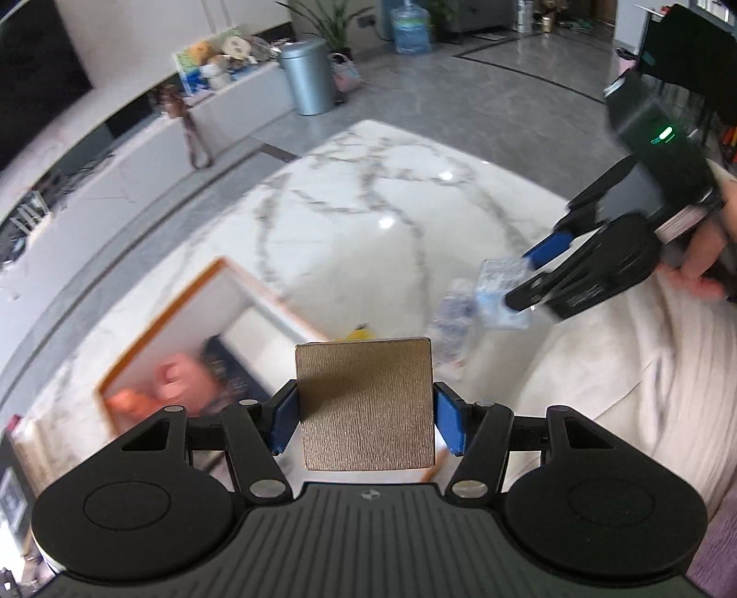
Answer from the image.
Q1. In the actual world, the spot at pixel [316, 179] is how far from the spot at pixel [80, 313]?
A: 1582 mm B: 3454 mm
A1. A

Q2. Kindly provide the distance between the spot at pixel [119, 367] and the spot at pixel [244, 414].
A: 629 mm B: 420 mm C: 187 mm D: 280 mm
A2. D

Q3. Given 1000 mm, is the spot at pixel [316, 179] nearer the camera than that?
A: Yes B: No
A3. A

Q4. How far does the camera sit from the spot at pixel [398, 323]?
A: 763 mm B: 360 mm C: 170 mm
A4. B

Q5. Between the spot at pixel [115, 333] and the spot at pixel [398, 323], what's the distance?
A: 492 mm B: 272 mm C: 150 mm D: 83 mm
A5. A

